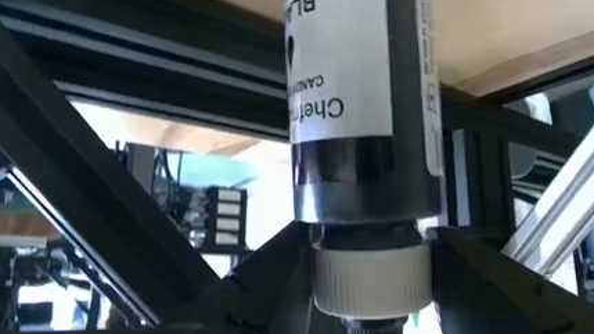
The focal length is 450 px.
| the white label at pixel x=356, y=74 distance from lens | 8.9 centimeters |
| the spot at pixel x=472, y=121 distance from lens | 23.1 centimeters |
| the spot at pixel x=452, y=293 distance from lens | 8.8 centimeters |
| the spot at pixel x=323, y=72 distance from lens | 9.1 centimeters |
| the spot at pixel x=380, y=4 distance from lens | 8.9 centimeters |
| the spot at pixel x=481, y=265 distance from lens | 7.9 centimeters |
